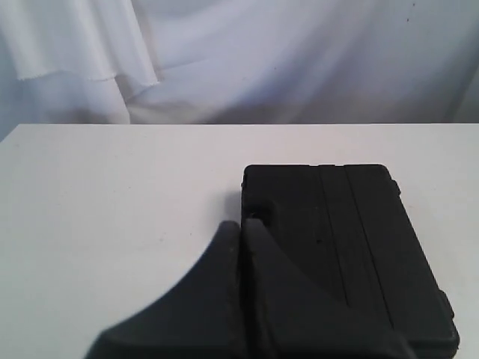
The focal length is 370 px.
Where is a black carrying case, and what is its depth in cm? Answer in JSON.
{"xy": [337, 218], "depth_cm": 46.4}
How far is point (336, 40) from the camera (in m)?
0.79
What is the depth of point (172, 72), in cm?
86.3
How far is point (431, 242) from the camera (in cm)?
50.1
